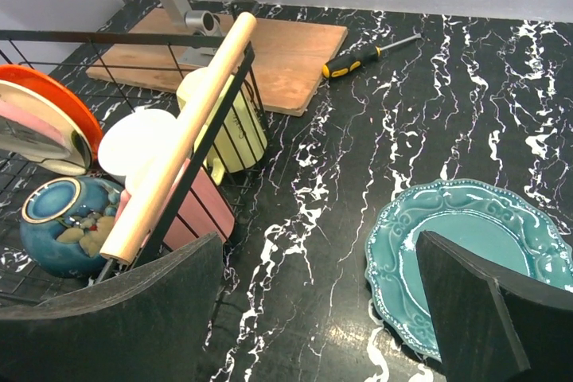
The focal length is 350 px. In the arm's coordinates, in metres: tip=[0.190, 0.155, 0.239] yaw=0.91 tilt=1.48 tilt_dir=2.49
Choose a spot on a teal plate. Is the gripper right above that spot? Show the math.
Teal plate: at (477, 214)
Going straight down, the gripper lands at: (350, 345)
Error right in the image ≈ 0.152 m
Error up in the image ≈ 0.129 m
Image right, in the arm's axes = (cos(yaw), sin(yaw)) = (cos(0.91), sin(0.91)) = (0.614, 0.790)
Image up, in the arm's axes = (-sin(yaw), cos(yaw)) = (-0.790, 0.614)
Move = error right * image right + error up * image up = 0.152 * (0.614, 0.790) + 0.129 * (-0.790, 0.614) = (-0.009, 0.199) m
Target = tip + move = (0.190, 0.155) + (-0.009, 0.199) = (0.181, 0.354) m
Distance to move = sqrt((-0.009)^2 + 0.199^2) = 0.199 m
Lined up (within 0.02 m)? 0.199 >= 0.02, so no
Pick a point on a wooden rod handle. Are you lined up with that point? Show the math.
Wooden rod handle: at (135, 222)
Going straight down, the gripper lands at: (350, 345)
Error right in the image ≈ -0.117 m
Error up in the image ≈ 0.036 m
Image right, in the arm's axes = (cos(yaw), sin(yaw)) = (cos(0.91), sin(0.91)) = (0.614, 0.790)
Image up, in the arm's axes = (-sin(yaw), cos(yaw)) = (-0.790, 0.614)
Move = error right * image right + error up * image up = -0.117 * (0.614, 0.790) + 0.036 * (-0.790, 0.614) = (-0.100, -0.070) m
Target = tip + move = (0.190, 0.155) + (-0.100, -0.070) = (0.090, 0.085) m
Distance to move = sqrt((-0.100)^2 + (-0.070)^2) = 0.122 m
Lined up (within 0.02 m)? 0.122 >= 0.02, so no
